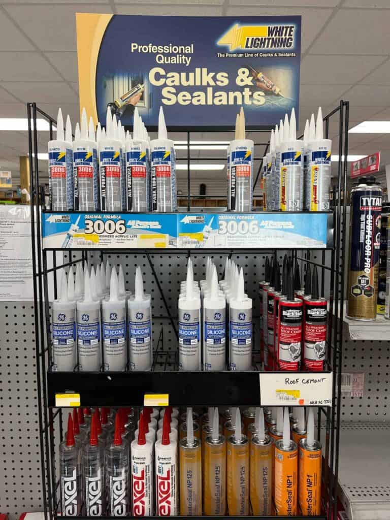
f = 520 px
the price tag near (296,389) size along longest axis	5.6 in.
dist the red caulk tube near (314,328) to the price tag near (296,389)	5.0 in.
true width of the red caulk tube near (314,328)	1.7 in.
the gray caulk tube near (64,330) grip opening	1.9 in.
